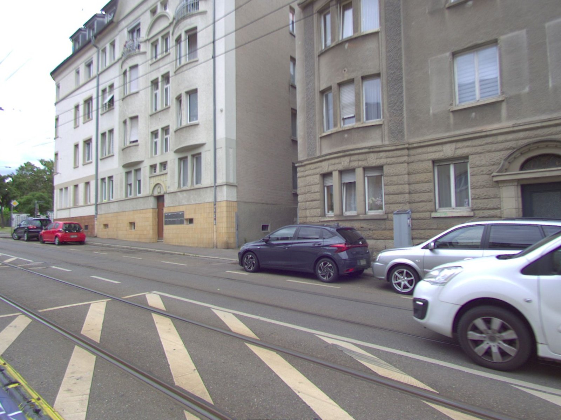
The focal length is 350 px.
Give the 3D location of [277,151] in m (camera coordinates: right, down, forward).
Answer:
(-0.16, -3.30, 20.08)

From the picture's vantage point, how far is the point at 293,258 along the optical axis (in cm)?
942

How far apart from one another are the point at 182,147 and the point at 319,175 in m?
8.72

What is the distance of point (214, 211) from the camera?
56.3 ft

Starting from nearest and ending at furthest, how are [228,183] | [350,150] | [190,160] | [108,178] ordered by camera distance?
1. [350,150]
2. [228,183]
3. [190,160]
4. [108,178]

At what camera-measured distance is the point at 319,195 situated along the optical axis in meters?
13.7

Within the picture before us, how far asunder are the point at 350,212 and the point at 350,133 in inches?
110

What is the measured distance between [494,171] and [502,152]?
1.95ft

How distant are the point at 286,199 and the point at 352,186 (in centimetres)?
763

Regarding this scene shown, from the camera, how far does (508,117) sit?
33.5 ft

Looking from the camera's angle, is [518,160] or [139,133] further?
[139,133]

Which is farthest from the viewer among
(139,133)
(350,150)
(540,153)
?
(139,133)

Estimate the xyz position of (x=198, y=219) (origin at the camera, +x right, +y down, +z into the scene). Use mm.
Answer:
(-4247, 470, 17865)

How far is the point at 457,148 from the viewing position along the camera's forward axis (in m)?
10.9

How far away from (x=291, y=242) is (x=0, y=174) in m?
53.8

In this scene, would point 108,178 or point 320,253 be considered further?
point 108,178

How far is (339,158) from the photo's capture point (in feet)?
42.3

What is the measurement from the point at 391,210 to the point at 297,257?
14.3 feet

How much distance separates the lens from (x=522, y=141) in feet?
32.6

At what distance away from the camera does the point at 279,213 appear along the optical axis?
20004 millimetres

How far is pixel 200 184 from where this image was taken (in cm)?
1778

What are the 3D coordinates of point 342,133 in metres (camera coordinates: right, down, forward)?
(2.23, -2.71, 12.89)
